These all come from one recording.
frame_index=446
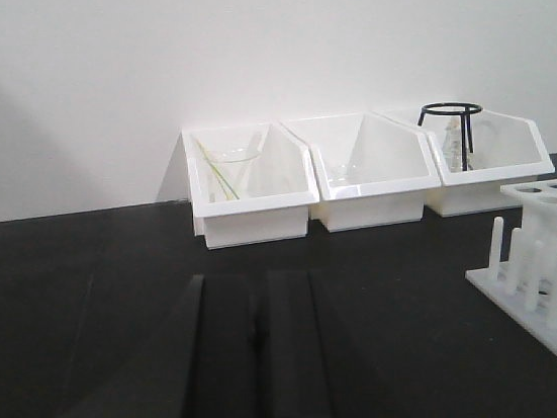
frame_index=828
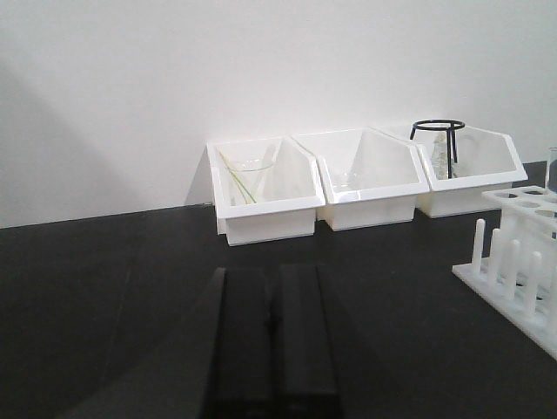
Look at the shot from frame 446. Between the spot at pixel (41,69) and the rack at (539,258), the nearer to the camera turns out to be the rack at (539,258).
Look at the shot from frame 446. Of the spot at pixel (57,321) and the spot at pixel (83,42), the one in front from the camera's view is the spot at pixel (57,321).
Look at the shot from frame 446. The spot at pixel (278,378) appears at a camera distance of 0.080 m.
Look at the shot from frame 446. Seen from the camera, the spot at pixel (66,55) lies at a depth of 0.702 m.
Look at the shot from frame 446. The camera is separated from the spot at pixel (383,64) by 0.817 m.
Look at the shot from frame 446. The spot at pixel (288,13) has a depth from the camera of 0.753 m.
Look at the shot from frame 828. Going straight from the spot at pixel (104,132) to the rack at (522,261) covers 0.651 m.
